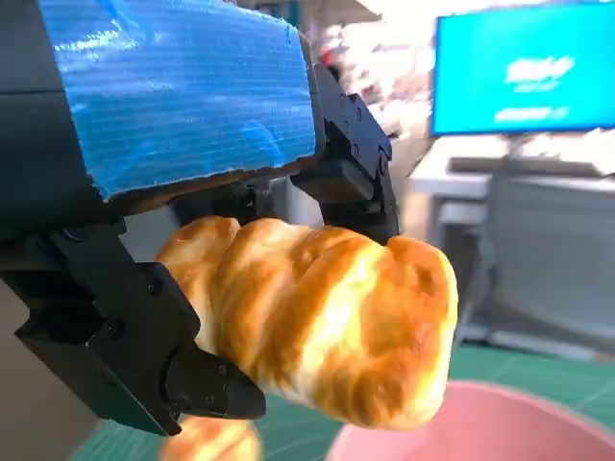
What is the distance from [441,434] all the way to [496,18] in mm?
1115

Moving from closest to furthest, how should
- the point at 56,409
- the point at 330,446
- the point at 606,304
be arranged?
the point at 330,446 → the point at 606,304 → the point at 56,409

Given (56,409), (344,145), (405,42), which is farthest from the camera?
(405,42)

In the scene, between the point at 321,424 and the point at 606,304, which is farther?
the point at 606,304

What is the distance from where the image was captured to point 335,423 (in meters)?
0.36

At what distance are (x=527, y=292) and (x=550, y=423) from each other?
0.79 meters

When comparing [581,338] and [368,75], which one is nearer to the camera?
[581,338]

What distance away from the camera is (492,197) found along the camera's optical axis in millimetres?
880

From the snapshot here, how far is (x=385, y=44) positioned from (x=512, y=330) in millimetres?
2558

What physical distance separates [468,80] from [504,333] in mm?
732

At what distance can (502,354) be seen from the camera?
44.1 centimetres

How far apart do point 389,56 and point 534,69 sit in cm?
212.9

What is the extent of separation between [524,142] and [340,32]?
2.23 m

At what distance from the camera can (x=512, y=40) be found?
1018 mm

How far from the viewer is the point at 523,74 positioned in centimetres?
103.7

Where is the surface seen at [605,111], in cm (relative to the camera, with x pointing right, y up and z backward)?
(81.6, 33.0, -101.7)

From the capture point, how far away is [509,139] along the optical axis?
3.871 ft

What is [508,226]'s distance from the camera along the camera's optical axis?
88.6 centimetres

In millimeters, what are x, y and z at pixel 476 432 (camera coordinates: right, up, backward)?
(123, -145, -270)

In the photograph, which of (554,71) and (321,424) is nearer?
(321,424)

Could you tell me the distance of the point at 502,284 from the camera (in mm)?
950

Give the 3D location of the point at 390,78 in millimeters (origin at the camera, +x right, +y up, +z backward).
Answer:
(670, 1230, -2983)

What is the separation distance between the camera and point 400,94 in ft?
9.81
